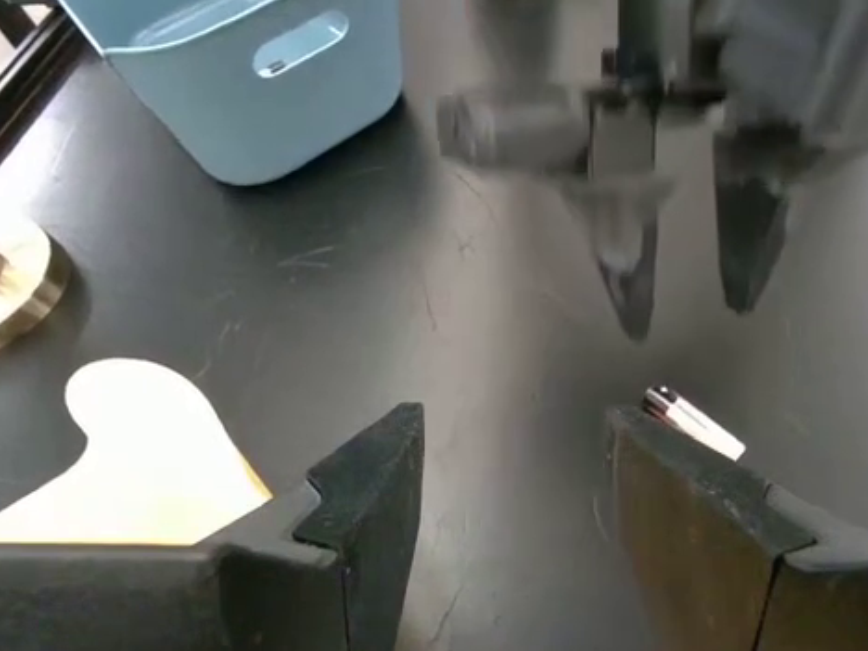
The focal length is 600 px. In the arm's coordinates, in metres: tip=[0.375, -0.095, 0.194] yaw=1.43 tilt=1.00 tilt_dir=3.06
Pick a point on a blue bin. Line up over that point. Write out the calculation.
Blue bin: pixel (262, 69)
Where the gripper would land: (524, 640)
Error right in the picture ≈ -0.142 m
Error up in the picture ≈ 0.303 m
Picture right, in the arm's axes = (cos(yaw), sin(yaw)) = (cos(1.43), sin(1.43)) = (0.140, 0.990)
Picture up, in the arm's axes = (-sin(yaw), cos(yaw)) = (-0.990, 0.140)
Move = error right × picture right + error up × picture up = -0.142 × (0.140, 0.990) + 0.303 × (-0.990, 0.140) = (-0.320, -0.098) m
Target = tip + move = (0.375, -0.095) + (-0.320, -0.098) = (0.055, -0.193) m
Length of the move = √((-0.320)² + (-0.098)²) = 0.335 m
Already lined up (within 0.02 m)? 0.335 ≥ 0.02, so no
